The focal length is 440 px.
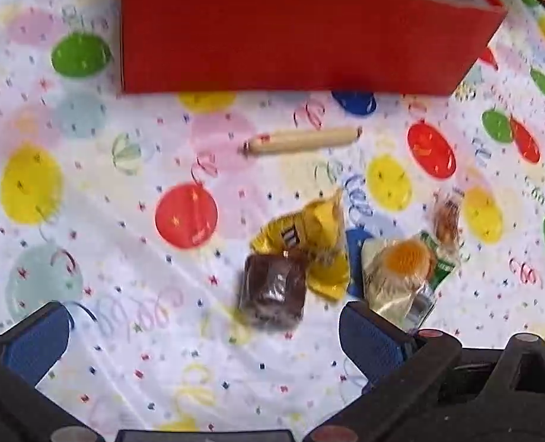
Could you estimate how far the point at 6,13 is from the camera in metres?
0.29

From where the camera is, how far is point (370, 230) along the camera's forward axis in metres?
0.28

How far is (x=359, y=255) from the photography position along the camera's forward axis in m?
0.27

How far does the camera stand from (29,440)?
0.189 ft

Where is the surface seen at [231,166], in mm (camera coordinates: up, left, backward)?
(34, 26, -277)

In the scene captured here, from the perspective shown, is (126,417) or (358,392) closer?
(126,417)

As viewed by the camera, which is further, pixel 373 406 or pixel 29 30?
pixel 29 30

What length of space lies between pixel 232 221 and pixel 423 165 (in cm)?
15.7

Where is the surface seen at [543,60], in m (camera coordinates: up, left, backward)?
(0.198, -0.361, -0.472)

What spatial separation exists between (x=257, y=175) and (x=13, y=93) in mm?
179

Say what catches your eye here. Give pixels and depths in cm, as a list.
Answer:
- thin tan stick (302,141): 29.2 cm
- red cardboard box (298,43): 27.1 cm
- orange-green packet (402,274): 23.7 cm
- yellow bag (303,239): 23.4 cm
- brown square packet (272,289): 22.2 cm

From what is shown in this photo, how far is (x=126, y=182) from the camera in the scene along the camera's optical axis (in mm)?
253

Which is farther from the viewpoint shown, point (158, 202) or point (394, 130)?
point (394, 130)

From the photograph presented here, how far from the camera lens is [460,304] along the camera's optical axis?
27.5 cm

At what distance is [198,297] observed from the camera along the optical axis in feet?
0.77

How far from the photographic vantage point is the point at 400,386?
7.9 centimetres

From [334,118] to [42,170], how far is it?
8.08 inches

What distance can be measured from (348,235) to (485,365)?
18.7cm
